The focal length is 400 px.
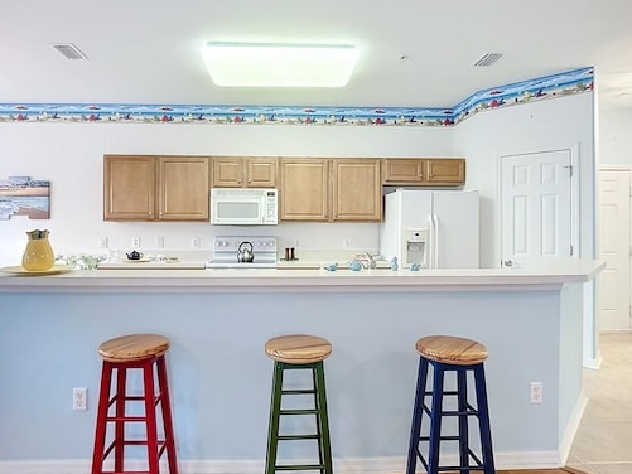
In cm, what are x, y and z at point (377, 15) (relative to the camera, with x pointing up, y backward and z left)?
(144, -255, -40)

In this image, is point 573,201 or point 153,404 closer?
point 153,404

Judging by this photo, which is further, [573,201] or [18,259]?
[18,259]

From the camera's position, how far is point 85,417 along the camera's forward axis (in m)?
1.95

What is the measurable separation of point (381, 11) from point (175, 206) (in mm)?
2879

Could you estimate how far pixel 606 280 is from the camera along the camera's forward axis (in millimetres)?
4940

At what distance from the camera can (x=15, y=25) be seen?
2.58 meters

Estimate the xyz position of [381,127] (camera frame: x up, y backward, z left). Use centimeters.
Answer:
(132, -479, -78)

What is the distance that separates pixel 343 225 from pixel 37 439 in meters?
3.51

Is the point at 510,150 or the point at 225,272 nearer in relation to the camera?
the point at 225,272

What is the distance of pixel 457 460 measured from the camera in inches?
82.7

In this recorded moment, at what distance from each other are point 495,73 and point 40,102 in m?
4.81

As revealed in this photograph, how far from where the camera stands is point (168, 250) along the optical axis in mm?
4584

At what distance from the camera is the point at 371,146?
4783mm

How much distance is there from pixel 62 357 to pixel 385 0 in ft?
8.80

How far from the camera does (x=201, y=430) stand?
6.53 ft

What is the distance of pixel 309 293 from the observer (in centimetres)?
201

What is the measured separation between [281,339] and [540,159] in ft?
11.0

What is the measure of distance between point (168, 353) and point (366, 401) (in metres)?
1.03

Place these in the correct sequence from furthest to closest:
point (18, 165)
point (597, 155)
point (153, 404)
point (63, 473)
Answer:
point (18, 165) > point (597, 155) > point (63, 473) > point (153, 404)

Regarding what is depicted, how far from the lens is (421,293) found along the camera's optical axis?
6.80 feet

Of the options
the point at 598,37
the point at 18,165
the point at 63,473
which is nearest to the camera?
the point at 63,473

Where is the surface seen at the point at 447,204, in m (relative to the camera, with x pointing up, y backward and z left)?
(0.33, -4.10, -1.33)
